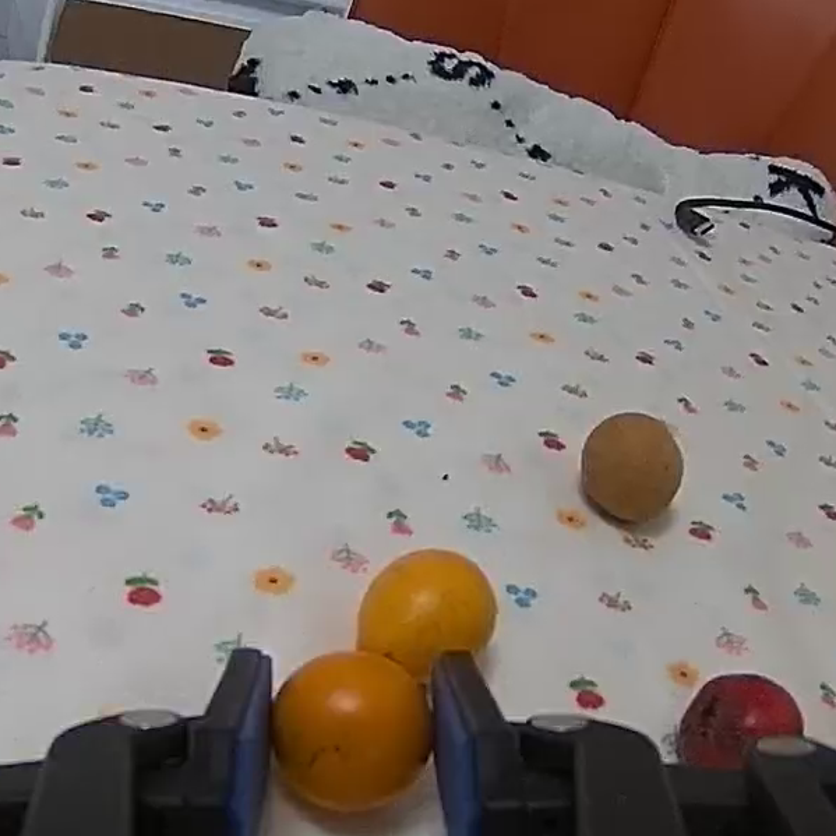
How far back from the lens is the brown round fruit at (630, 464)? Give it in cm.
About 24.1cm.

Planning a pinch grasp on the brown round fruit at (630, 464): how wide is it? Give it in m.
About 0.025m.

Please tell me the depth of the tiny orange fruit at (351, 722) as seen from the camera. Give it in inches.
6.1in from the camera.

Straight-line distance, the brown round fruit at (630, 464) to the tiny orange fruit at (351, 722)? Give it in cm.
The distance is about 11.4cm.

